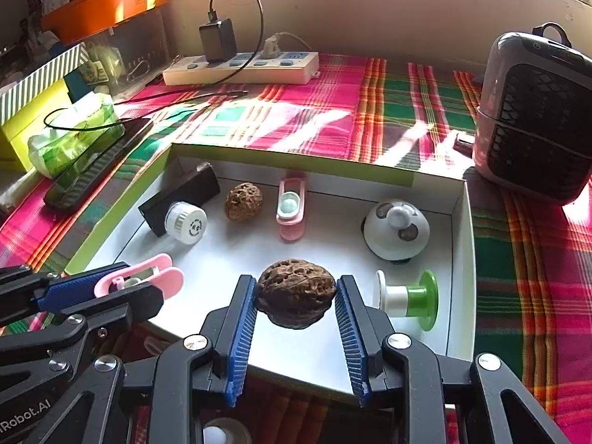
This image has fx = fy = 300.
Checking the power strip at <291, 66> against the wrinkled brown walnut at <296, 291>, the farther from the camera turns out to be the power strip.
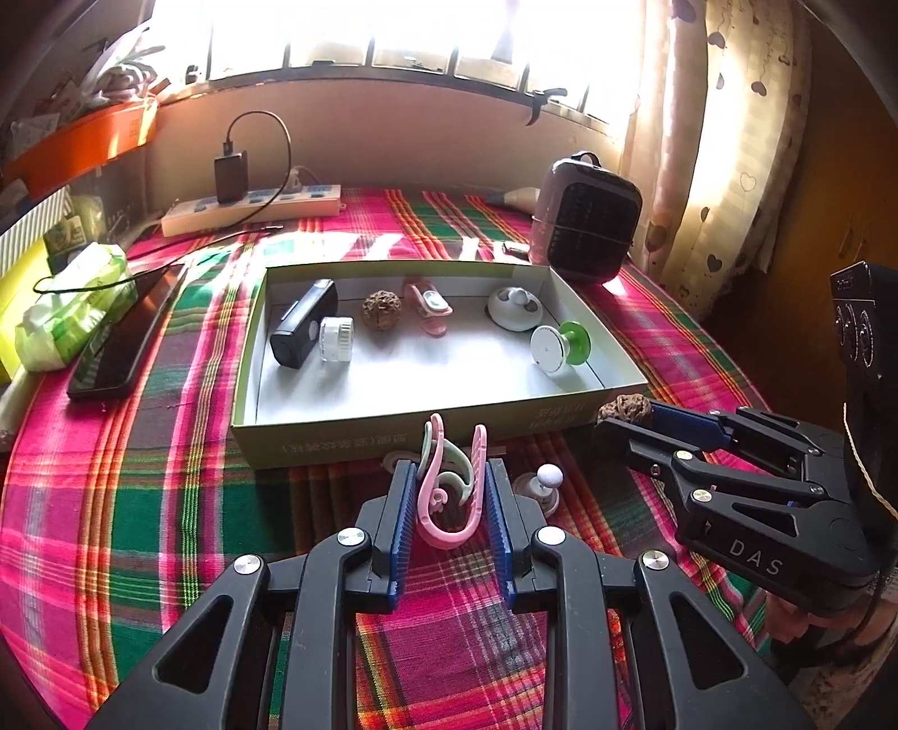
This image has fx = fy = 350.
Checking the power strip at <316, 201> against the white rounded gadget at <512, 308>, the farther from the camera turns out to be the power strip.
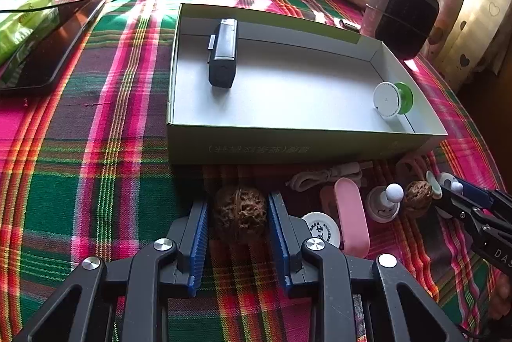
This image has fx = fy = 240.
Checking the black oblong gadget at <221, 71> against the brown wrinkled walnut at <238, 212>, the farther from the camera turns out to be the black oblong gadget.
